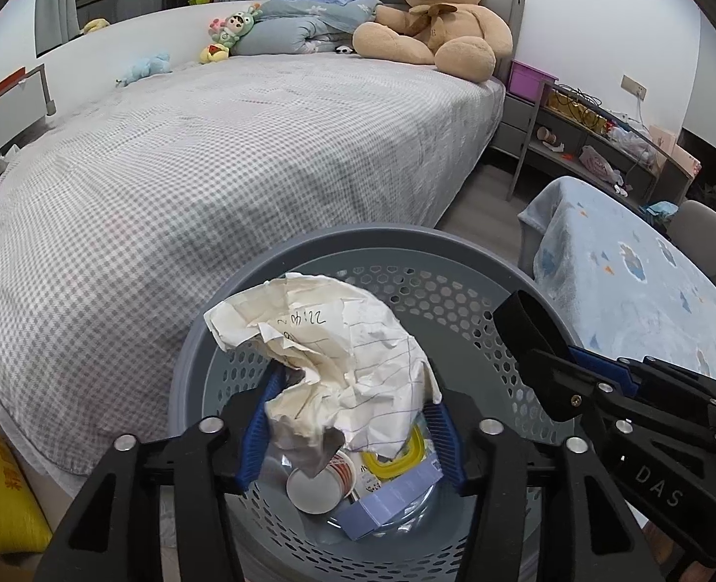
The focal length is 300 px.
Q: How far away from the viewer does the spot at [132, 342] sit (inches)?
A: roughly 6.1 inches
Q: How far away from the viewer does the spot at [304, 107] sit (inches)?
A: roughly 12.4 inches
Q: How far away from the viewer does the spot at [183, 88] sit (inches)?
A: roughly 18.6 inches
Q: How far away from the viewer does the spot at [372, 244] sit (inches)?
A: roughly 9.5 inches
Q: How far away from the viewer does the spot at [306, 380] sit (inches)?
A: roughly 3.8 inches
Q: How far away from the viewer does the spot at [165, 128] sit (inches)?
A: roughly 10.7 inches
